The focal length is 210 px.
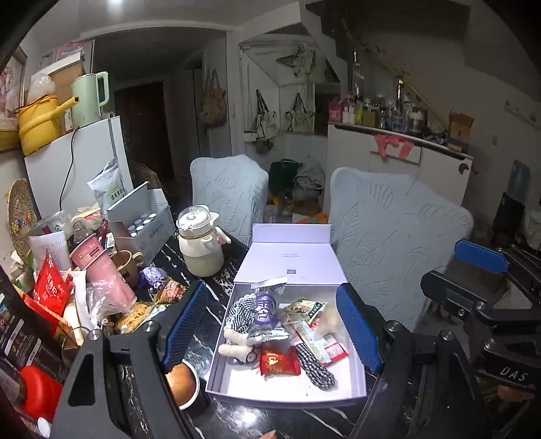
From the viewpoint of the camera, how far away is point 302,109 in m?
2.159

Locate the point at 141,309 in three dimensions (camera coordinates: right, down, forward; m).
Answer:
(-0.253, 0.159, 0.329)

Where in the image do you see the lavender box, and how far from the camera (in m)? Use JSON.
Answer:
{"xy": [352, 393], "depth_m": 0.224}

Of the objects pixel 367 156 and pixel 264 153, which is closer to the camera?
pixel 367 156

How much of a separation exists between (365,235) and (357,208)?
81 millimetres

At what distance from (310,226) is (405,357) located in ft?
1.711

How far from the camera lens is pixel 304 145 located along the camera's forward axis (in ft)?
6.897

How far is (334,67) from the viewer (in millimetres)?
1287

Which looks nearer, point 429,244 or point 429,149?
point 429,244

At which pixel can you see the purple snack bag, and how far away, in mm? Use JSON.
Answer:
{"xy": [265, 312], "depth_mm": 288}

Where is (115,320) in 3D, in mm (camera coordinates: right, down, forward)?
(-321, 193, 311)

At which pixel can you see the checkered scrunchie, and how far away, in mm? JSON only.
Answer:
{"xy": [314, 366], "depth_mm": 259}

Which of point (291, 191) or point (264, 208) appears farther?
point (291, 191)

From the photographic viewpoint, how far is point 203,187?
2.525 feet

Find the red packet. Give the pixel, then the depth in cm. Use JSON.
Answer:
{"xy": [279, 361], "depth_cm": 27.0}

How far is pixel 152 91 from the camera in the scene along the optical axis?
8.324ft

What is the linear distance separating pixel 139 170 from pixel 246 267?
3.392 feet

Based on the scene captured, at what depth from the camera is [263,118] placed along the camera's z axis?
1.813 m

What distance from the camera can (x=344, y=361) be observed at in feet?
0.926

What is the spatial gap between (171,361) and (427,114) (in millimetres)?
1877

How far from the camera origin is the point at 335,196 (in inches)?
23.15
